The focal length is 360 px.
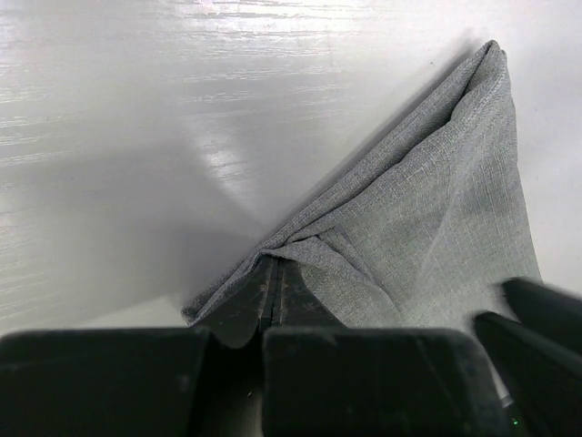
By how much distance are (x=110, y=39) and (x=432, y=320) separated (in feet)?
0.78

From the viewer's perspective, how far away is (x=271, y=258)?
0.14 meters

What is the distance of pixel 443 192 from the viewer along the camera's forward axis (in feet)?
0.58

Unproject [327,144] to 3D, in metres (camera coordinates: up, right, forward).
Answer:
(0.031, 0.013, 0.138)

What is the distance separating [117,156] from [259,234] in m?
0.06

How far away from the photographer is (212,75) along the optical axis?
0.10m

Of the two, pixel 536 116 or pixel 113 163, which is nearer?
pixel 113 163

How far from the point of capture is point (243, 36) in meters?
0.10

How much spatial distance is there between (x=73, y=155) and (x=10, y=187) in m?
0.02

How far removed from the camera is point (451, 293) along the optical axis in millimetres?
238

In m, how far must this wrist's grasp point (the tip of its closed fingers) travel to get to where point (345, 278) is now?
0.04

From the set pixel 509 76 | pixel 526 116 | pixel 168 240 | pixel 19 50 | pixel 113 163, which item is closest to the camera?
pixel 19 50

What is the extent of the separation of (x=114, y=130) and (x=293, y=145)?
59 millimetres

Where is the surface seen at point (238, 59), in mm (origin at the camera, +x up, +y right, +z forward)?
(49, -17, 107)

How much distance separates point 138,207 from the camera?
11.5cm

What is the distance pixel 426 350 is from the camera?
0.03m

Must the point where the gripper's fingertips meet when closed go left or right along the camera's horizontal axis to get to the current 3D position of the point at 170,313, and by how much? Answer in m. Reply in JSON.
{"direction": "left", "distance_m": 0.043}

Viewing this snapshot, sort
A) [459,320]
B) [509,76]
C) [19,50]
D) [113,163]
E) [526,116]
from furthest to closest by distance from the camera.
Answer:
[459,320] → [526,116] → [509,76] → [113,163] → [19,50]

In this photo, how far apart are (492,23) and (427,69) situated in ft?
0.12

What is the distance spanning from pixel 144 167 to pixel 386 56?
0.10 meters

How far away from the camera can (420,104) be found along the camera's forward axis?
0.491 ft

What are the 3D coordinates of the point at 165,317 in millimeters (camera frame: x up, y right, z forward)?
(-37, -51, 141)

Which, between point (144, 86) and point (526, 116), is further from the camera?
point (526, 116)

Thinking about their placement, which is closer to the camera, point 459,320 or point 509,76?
point 509,76

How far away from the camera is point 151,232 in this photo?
12.1cm

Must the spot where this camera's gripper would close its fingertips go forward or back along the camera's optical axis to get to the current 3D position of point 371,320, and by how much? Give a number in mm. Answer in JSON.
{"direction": "forward", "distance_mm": 48}

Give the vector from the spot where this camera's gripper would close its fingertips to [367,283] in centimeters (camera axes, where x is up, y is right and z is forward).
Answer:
(-1.4, 4.4, 3.1)
